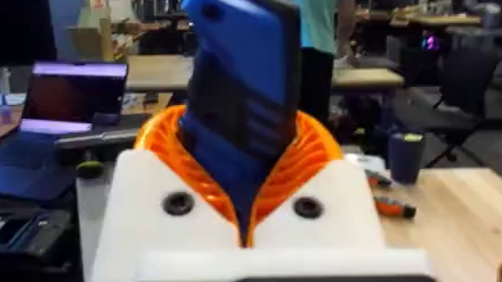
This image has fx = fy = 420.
distance from the laptop seen at [75, 93] to the dark cup seen at [405, 142]: 79.1cm
the dark cup seen at [405, 142] longest visible dimension: 10.7cm
the dark cup seen at [405, 142] camera range: 86.4cm
